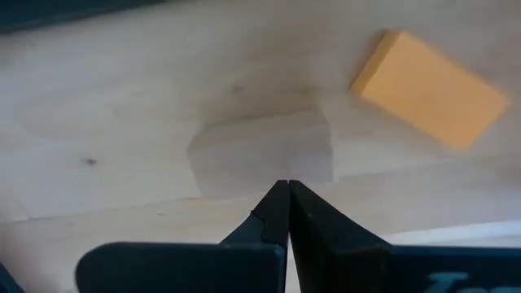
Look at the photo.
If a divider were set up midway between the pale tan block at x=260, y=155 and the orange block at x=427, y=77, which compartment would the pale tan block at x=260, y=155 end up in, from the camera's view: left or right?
left

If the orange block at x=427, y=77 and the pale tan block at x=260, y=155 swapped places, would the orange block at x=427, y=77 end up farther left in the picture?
yes

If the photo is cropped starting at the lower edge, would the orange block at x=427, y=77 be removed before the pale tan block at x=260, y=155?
no

